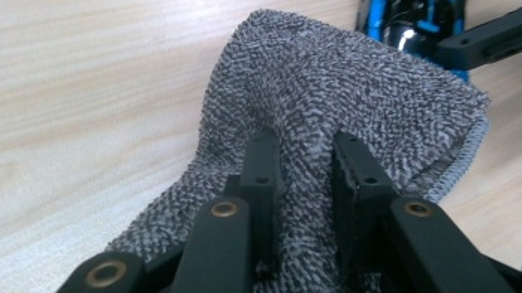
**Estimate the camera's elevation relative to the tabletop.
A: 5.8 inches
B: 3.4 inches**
A

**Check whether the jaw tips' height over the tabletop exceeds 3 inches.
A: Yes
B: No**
B

